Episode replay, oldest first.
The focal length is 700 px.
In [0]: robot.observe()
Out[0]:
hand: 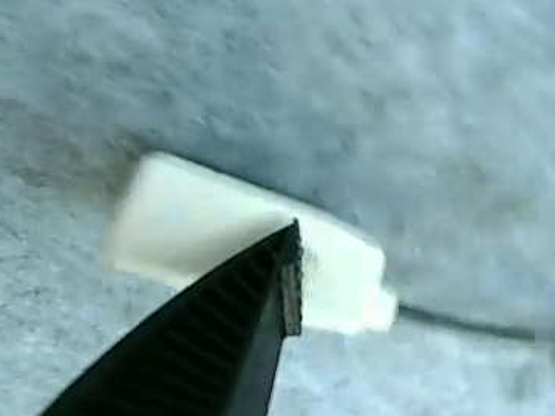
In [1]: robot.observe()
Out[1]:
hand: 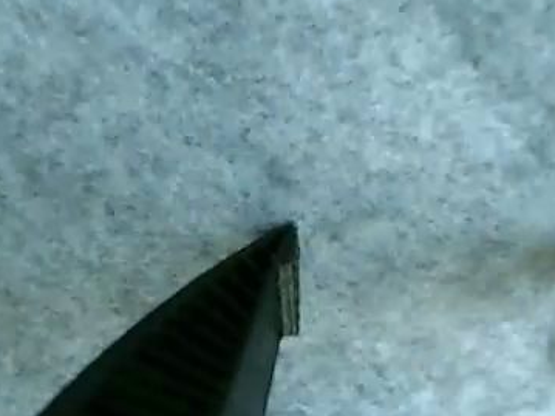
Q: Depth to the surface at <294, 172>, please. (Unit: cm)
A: About 11.4 cm
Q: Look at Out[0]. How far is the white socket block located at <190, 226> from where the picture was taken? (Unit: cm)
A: About 15.4 cm
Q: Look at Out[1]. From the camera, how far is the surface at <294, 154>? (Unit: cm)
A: About 11.1 cm
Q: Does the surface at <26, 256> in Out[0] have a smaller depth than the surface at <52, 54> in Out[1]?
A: No
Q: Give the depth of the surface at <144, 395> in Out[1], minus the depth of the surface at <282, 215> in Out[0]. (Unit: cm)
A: -5.3 cm
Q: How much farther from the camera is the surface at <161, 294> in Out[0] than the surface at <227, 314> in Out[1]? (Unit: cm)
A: 7.2 cm
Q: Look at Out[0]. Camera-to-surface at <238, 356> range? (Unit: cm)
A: About 10.3 cm
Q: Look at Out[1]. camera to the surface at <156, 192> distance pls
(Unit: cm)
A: About 11.9 cm
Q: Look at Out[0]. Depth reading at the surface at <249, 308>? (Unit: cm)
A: About 11.5 cm
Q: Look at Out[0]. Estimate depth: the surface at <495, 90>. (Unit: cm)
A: About 11.5 cm
